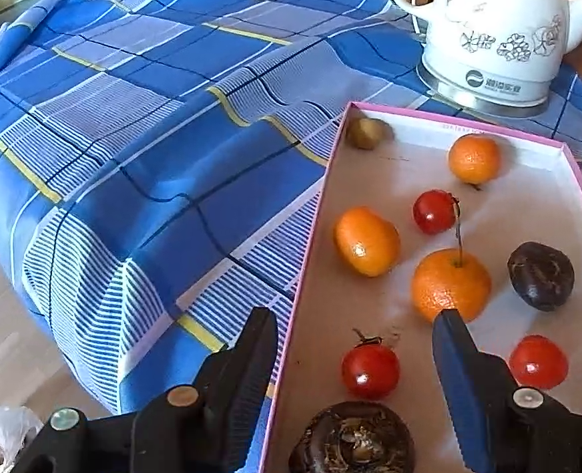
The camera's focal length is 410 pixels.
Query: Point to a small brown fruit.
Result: 368,132
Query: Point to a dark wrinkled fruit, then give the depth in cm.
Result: 354,456, 14 centimeters
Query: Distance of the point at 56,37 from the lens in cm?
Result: 51
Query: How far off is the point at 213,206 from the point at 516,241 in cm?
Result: 20
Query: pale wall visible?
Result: No
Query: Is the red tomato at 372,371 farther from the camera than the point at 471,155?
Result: No
